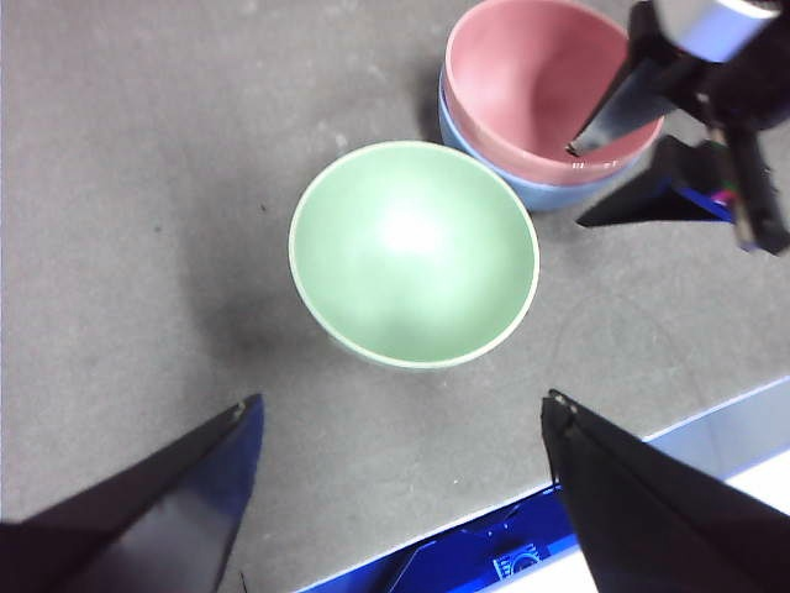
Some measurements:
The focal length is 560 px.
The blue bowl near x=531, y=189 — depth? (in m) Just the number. 0.362
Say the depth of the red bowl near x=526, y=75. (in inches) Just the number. 17.2
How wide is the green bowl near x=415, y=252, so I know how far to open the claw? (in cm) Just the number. 14.6
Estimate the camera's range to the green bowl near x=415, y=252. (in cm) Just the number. 39.7
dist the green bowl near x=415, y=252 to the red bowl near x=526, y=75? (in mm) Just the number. 169
